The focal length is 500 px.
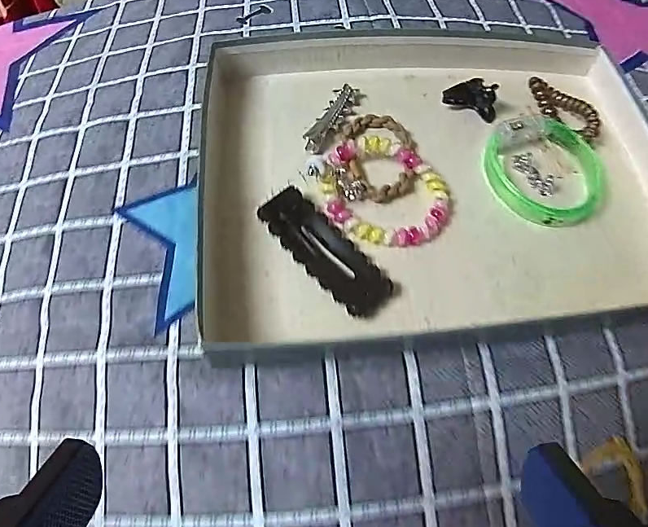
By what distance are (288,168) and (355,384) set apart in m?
0.132

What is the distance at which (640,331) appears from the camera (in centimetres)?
24.5

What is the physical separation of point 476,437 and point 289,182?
17.0 centimetres

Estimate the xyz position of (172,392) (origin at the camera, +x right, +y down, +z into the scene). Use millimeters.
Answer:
(-74, 62, 231)

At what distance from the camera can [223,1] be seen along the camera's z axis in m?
0.388

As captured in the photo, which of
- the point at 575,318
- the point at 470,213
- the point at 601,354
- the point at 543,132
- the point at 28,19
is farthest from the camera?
the point at 28,19

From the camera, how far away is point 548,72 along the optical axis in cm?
34.1

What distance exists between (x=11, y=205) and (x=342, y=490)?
271mm

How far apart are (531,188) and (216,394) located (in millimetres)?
215

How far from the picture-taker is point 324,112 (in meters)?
0.310

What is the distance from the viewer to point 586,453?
0.705 feet

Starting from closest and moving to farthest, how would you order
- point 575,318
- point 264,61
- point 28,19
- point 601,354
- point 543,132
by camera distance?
point 575,318 → point 601,354 → point 543,132 → point 264,61 → point 28,19

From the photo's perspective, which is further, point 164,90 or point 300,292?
point 164,90

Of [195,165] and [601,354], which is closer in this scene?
[601,354]

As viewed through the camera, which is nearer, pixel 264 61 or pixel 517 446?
pixel 517 446

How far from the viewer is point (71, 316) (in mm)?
249

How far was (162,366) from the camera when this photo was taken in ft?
0.777

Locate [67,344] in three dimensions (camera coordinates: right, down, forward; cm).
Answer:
(-13.7, 4.2, 24.2)

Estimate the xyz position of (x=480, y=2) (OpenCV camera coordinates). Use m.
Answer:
(0.138, -0.231, 0.386)

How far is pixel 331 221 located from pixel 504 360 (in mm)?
116

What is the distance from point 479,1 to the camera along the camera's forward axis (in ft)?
1.271

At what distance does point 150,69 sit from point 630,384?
14.92 inches

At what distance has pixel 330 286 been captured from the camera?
0.822 feet
